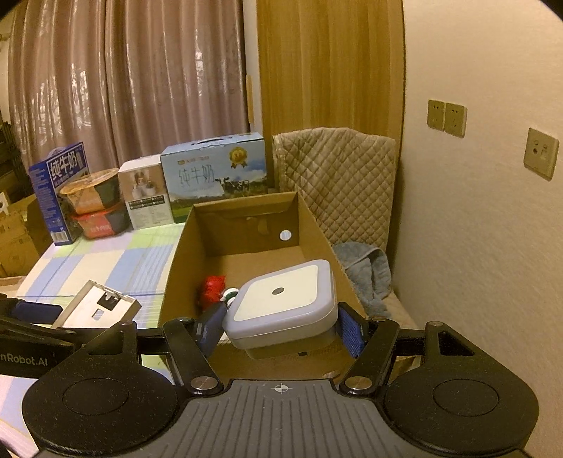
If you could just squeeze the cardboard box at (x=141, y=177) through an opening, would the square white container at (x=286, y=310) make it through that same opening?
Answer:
Yes
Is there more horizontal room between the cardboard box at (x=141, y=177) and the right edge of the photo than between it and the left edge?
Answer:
Yes
